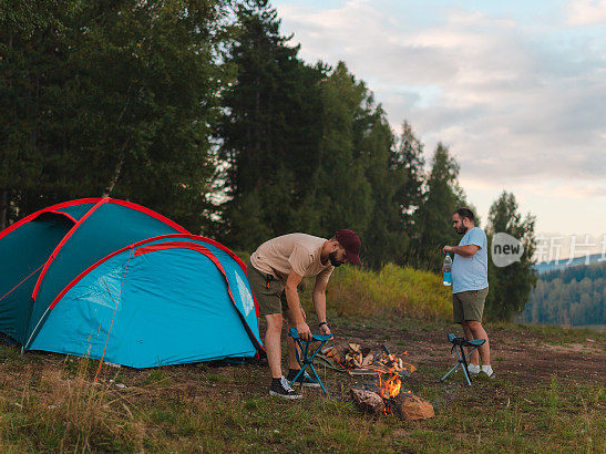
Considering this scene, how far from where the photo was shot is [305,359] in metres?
6.35

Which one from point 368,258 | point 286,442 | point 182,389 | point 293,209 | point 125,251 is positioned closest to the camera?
point 286,442

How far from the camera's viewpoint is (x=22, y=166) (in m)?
20.2

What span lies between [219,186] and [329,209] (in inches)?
282

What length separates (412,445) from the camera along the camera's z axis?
4733mm

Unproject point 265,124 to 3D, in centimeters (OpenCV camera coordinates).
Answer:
(-192, -520, 3340)

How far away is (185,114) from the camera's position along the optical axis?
2024 cm

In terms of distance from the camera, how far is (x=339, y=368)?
6896mm

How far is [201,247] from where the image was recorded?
806cm

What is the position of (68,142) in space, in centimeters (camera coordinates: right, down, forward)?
(-828, -298, 2303)

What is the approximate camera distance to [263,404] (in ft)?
18.9

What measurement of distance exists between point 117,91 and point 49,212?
40.6ft

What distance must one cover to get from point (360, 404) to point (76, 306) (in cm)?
348

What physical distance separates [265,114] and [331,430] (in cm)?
2908

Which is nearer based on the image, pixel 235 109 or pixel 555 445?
pixel 555 445

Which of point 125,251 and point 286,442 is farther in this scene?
point 125,251

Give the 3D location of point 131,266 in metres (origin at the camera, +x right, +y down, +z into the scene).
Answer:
(-2.00, 0.46, 7.55)

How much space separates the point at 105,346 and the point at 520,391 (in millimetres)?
4522

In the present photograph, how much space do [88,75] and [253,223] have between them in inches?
411

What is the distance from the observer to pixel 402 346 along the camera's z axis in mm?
10799

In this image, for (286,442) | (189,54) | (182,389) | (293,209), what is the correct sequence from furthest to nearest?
1. (293,209)
2. (189,54)
3. (182,389)
4. (286,442)

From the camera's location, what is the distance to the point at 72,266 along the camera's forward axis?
745cm

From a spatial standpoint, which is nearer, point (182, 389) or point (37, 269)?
point (182, 389)
